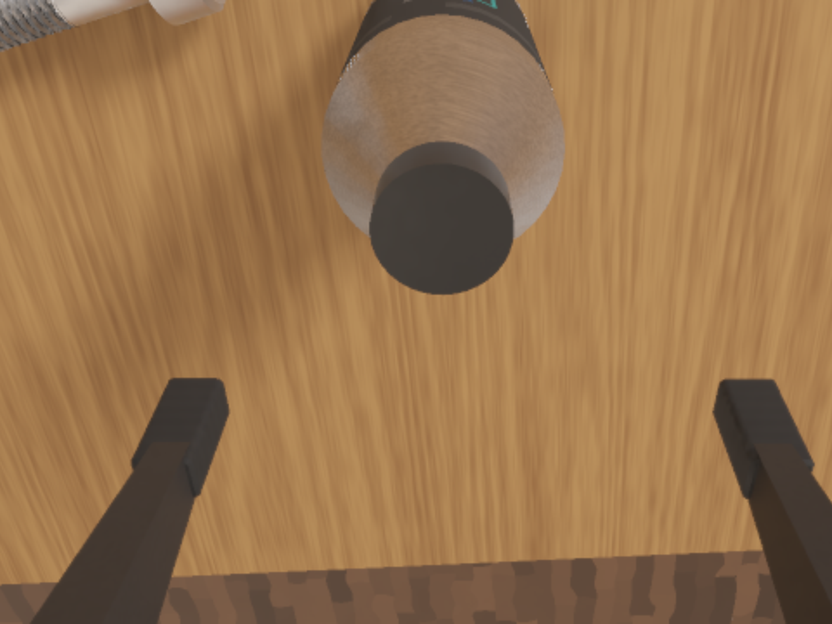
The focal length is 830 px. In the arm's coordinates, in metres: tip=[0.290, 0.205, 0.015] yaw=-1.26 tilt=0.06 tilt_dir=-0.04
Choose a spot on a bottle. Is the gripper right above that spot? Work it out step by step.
Bottle: pixel (442, 137)
Where the gripper would land: (463, 219)
Gap right in the picture ≈ -0.004 m
Gap up in the picture ≈ 0.012 m
Picture right, in the arm's axes = (cos(yaw), sin(yaw)) = (cos(-1.26), sin(-1.26)) = (0.306, -0.952)
Picture up, in the arm's axes = (-sin(yaw), cos(yaw)) = (0.952, 0.306)
Move = gap right * picture right + gap up * picture up = -0.004 * (0.306, -0.952) + 0.012 * (0.952, 0.306) = (0.010, 0.007) m
Target = tip + move = (0.290, 0.205) + (0.010, 0.007) = (0.300, 0.212) m
Distance to move = sqrt(0.010^2 + 0.007^2) = 0.012 m
Lined up (within 0.02 m)? 0.012 < 0.02, so yes
